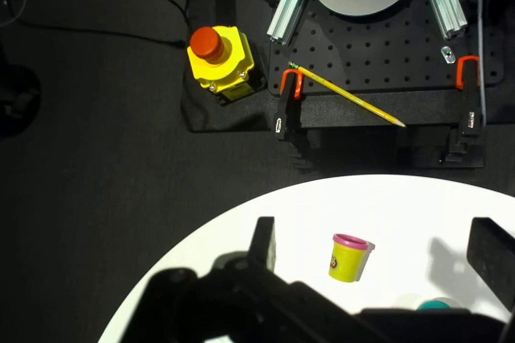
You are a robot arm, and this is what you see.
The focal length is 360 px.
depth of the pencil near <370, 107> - 47.3 centimetres
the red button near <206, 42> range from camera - 46.8 centimetres
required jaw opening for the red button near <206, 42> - 4.5 centimetres
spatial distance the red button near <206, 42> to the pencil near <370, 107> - 22.9 centimetres
